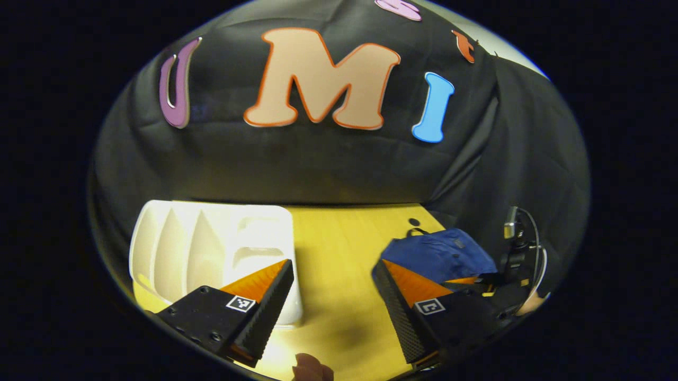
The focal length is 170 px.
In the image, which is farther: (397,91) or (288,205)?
(288,205)

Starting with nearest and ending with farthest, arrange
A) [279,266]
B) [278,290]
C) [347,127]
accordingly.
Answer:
1. [278,290]
2. [279,266]
3. [347,127]

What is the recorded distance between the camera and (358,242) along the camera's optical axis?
0.496m

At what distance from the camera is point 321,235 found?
0.499 meters

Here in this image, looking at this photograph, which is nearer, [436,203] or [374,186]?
[374,186]

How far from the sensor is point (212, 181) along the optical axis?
369mm

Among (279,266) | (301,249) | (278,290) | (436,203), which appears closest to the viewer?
(278,290)

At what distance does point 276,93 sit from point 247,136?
0.123 metres

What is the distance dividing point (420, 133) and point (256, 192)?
19.93 inches

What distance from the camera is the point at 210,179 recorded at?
0.363m

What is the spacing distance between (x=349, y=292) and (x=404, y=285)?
0.316 metres

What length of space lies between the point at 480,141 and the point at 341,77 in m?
0.612

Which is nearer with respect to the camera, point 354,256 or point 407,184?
point 354,256

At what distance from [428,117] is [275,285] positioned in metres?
0.531

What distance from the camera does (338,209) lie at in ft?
1.958

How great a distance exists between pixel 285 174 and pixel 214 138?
0.685 ft

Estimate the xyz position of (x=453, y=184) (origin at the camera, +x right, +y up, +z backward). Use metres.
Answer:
(0.472, 0.043, -0.592)

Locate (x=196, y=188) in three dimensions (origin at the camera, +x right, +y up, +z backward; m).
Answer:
(-0.421, 0.018, -0.368)

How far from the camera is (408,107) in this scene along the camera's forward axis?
360mm

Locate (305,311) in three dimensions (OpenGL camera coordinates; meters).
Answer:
(-0.075, -0.295, -0.282)

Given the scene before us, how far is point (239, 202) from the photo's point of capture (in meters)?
0.443

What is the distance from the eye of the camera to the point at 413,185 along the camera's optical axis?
0.552 meters

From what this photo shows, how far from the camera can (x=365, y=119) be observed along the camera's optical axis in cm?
35.7
